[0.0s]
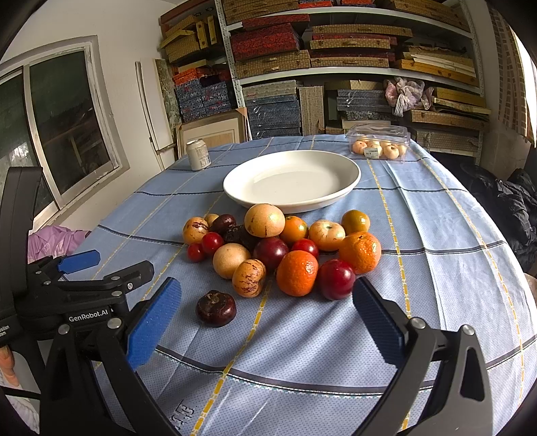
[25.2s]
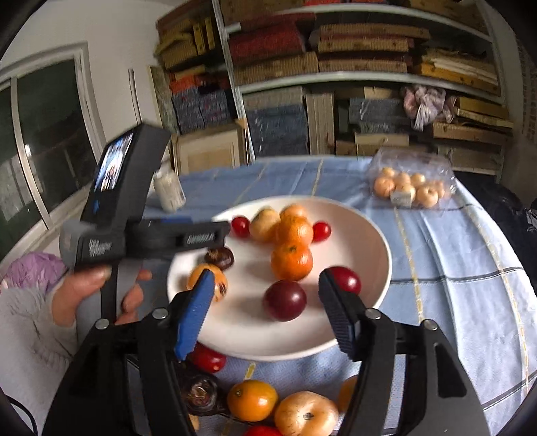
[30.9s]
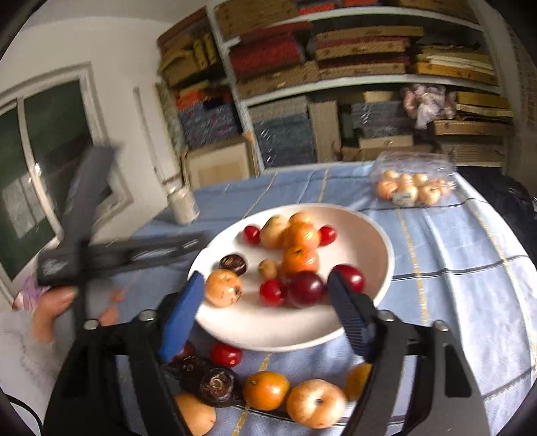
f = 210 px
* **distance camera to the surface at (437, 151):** 35.6 inches
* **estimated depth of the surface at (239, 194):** 23.1 inches
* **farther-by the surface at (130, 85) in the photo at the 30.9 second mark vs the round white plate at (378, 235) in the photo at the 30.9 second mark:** 34.0 inches
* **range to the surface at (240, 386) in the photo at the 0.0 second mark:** 5.2 inches
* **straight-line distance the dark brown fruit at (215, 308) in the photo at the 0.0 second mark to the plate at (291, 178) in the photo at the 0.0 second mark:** 12.2 inches
